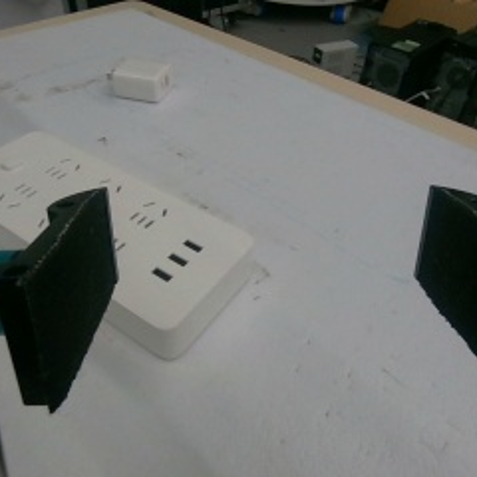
Would you say the white charger @ (140, 78) is wider than 10 centimeters? Yes or no? no
Can you tell how far the white charger @ (140, 78) is from the camera? Tell me briefly. Around 43.5 centimeters.
